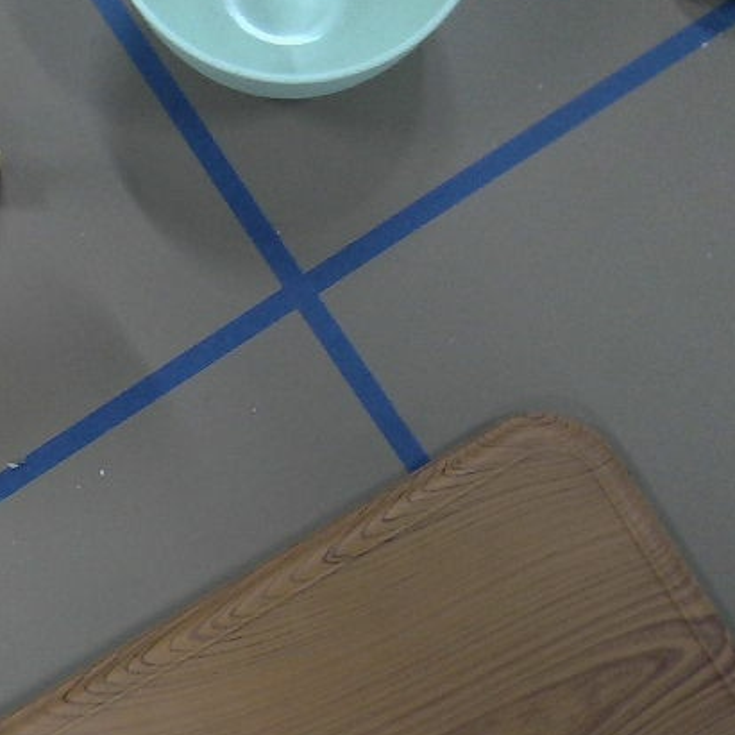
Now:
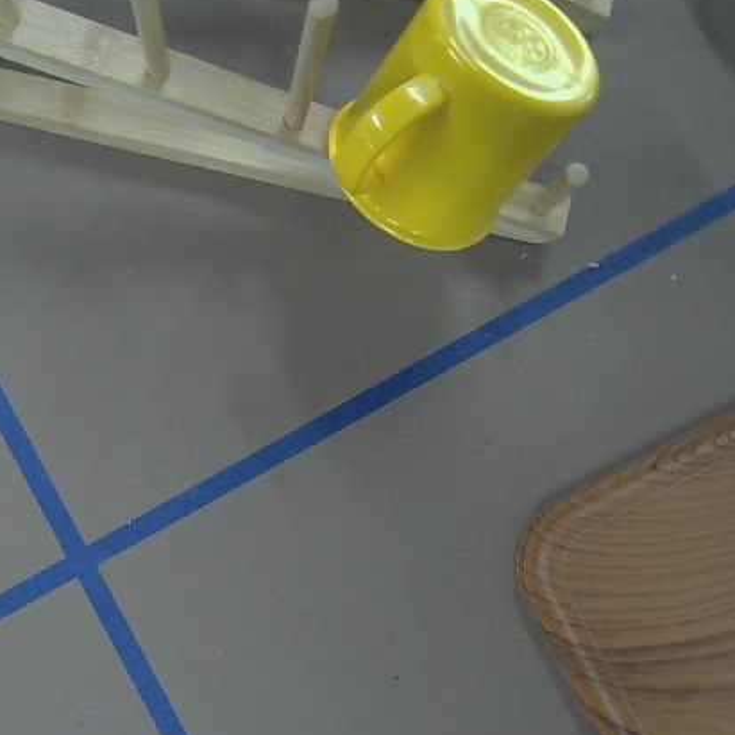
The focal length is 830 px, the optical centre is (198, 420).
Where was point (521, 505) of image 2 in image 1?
out of view
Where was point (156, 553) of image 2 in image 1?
out of view
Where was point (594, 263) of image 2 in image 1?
[14, 464]
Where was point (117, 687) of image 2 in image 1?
out of view
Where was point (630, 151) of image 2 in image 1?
[51, 333]
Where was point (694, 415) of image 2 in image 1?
[127, 627]
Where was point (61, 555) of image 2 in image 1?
out of view
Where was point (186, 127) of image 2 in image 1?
out of view
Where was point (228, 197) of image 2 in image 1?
out of view
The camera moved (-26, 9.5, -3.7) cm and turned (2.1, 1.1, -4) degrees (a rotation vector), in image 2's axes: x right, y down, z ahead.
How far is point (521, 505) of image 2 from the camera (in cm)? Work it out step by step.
Match in image 1: out of view, so can't triangulate
Depth by eye ≈ 36.4 cm
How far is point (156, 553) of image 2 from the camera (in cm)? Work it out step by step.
Match in image 1: out of view, so can't triangulate
Depth by eye ≈ 36.7 cm
